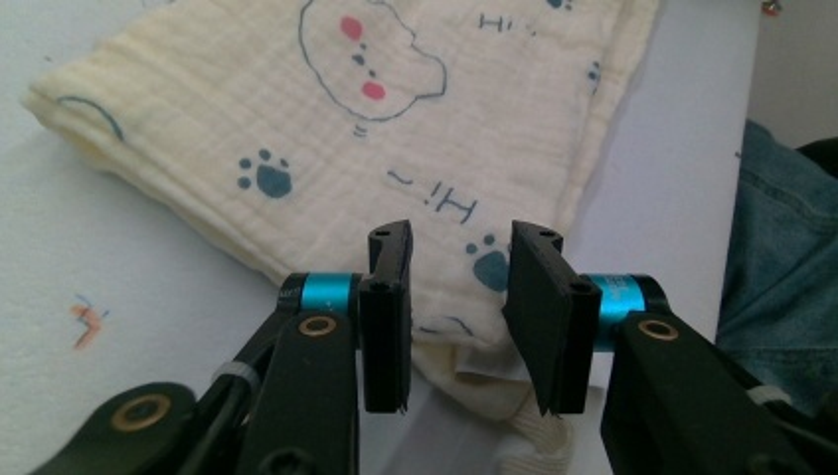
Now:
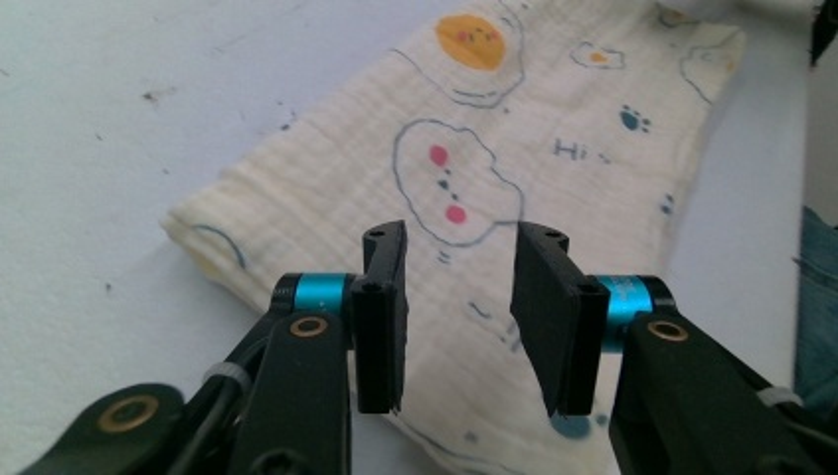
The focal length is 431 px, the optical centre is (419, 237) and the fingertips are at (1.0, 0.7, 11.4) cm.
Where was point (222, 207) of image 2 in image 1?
[93, 77]
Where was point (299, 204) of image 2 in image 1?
[187, 73]
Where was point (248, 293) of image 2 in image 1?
[134, 171]
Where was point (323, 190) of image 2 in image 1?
[215, 59]
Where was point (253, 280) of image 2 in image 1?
[137, 153]
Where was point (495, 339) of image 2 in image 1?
[416, 201]
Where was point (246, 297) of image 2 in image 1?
[134, 179]
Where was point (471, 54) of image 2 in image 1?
out of view
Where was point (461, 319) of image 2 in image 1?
[379, 188]
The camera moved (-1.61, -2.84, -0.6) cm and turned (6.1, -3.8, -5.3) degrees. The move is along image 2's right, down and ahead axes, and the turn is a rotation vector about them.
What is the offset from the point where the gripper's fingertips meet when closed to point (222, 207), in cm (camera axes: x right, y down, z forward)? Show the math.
In image 1: (93, 77)
Lens distortion: small
Without the rotation = (93, 77) rotated by (-6.1, 3.8, 5.3) degrees = (159, 108)
Disparity in y = 108 - 207 = -99 px
Pixels from centre = 108 - 237 = -129 px
Depth = (focal length * move down - pixels from centre * move ahead) / disparity = (431 * (-2.84) - (-129) * (-0.6)) / (-99) = (-1224.04 - 77.4) / (-99) = -1301.44 / (-99) = 13.1 cm
Right of the camera = (x - centre x) * depth / focal length = (222 - 419) * 13.1 / 431 = -6.0 cm
Down from the camera = (y - centre y) * depth / focal length = (207 - 237) * 13.1 / 431 = -0.9 cm
Offset = (right, down, depth) - fingertips = (-6.0, -0.9, 13.1) - (1.0, 0.7, 11.4) = (-7.0, -1.6, 1.7) cm
Between the fingers? no
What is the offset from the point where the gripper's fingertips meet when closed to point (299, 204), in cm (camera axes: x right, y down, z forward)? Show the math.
In image 1: (187, 73)
Lens distortion: small
Without the rotation = (187, 73) rotated by (-6.1, 3.8, 5.3) degrees = (243, 110)
Disparity in y = 110 - 204 = -94 px
Pixels from centre = 110 - 237 = -127 px
Depth = (focal length * move down - pixels from centre * move ahead) / disparity = (431 * (-2.84) - (-127) * (-0.6)) / (-94) = (-1224.04 - 76.2) / (-94) = -1300.24 / (-94) = 13.8 cm
Right of the camera = (x - centre x) * depth / focal length = (299 - 419) * 13.8 / 431 = -3.8 cm
Down from the camera = (y - centre y) * depth / focal length = (204 - 237) * 13.8 / 431 = -1.1 cm
Offset = (right, down, depth) - fingertips = (-3.8, -1.1, 13.8) - (1.0, 0.7, 11.4) = (-4.8, -1.8, 2.4) cm
Between the fingers? no
